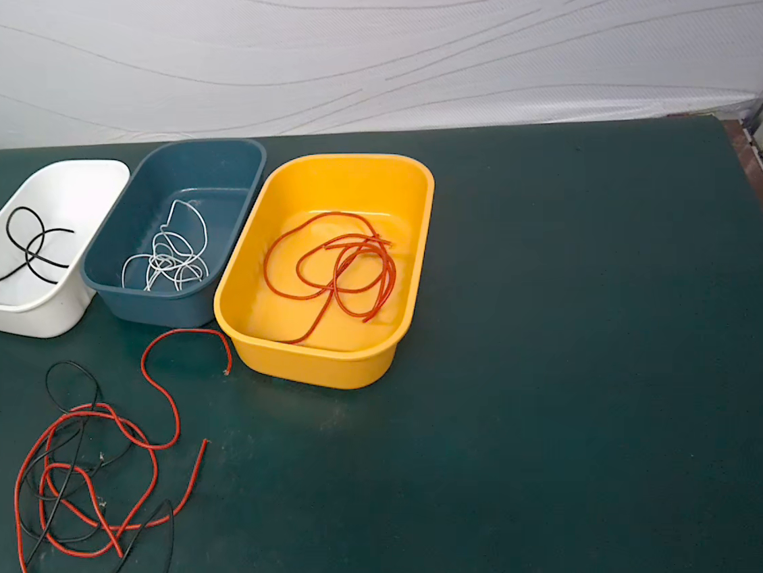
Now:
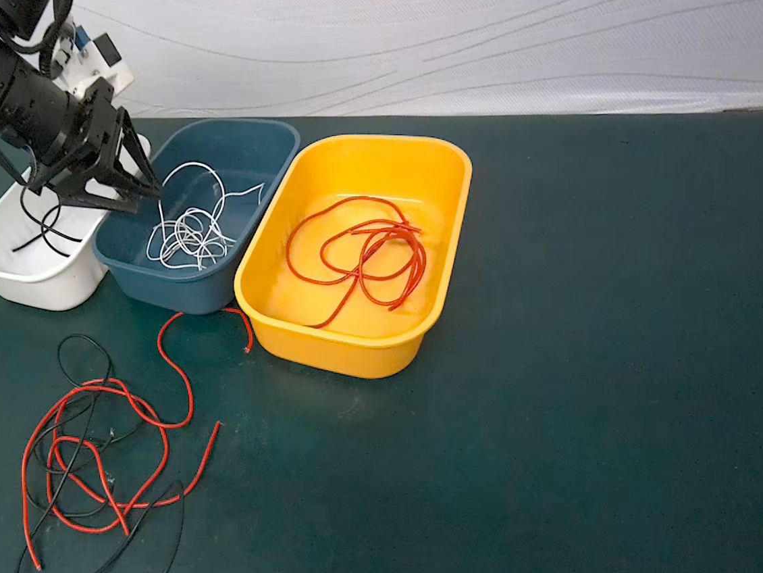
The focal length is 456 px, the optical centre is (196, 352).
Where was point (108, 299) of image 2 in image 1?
[95, 324]
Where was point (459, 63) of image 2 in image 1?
[419, 81]
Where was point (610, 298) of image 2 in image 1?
[570, 299]
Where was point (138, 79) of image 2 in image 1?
[112, 106]
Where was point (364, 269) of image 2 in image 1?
[339, 282]
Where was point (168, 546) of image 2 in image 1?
[161, 565]
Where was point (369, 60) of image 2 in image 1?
[333, 81]
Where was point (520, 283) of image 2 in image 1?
[486, 289]
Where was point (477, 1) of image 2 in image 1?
[431, 22]
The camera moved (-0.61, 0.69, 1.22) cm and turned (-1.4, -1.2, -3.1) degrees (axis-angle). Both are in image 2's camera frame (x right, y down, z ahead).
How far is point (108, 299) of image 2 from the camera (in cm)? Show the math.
In image 1: (95, 324)
Lens distortion: small
Corrected for the turn = (95, 324) rotated by (1.4, 1.2, 3.1) degrees = (107, 308)
Shift in y = 308 - 299 = 9 px, too small to triangulate
Estimated depth ~ 51.3 cm
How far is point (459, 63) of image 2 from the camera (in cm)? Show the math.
In image 1: (419, 81)
Lens distortion: small, but non-square pixels can throw off triangulation
Estimated depth ~ 54.1 cm
